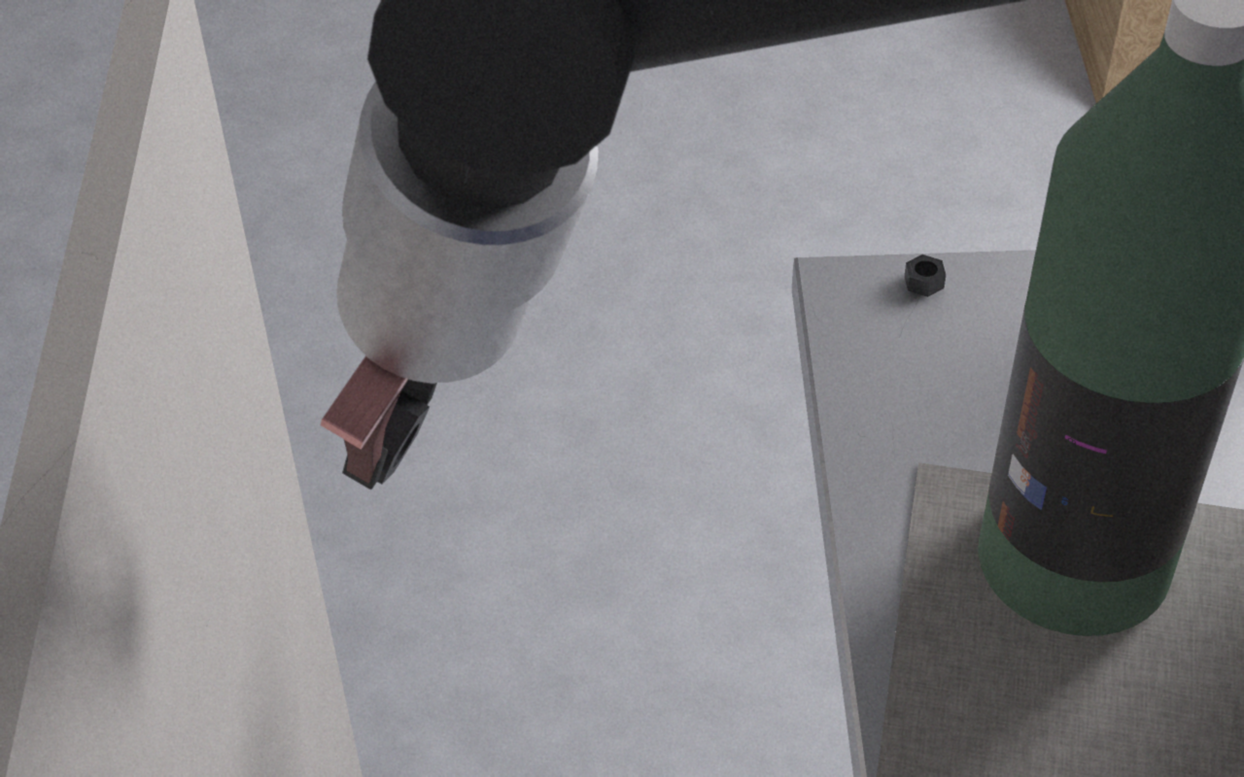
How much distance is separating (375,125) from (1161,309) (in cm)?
30.7

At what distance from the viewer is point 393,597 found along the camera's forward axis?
199.1 centimetres

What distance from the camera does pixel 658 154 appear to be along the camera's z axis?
8.045 feet

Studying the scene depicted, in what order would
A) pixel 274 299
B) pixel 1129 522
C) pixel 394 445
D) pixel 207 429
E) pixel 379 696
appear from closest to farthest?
pixel 394 445, pixel 1129 522, pixel 207 429, pixel 379 696, pixel 274 299

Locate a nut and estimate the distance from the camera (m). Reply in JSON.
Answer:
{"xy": [924, 268], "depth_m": 1.016}

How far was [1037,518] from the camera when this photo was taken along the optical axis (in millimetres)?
819

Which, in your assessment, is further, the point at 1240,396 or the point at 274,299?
the point at 274,299

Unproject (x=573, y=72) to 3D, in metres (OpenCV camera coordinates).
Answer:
(-0.012, -0.080, 0.490)

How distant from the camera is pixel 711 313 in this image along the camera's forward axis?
2.26m

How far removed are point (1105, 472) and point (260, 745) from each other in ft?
1.57

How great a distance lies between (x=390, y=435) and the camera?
753mm

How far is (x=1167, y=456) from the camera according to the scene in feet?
2.53

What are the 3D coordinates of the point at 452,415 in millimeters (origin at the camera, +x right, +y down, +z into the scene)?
(-189, 30, 2159)

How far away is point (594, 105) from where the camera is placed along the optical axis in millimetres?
497

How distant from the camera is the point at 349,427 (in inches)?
25.39

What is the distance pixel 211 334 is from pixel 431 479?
3.866 feet

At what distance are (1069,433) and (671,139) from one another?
173.5 cm

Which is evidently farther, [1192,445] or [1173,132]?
[1192,445]
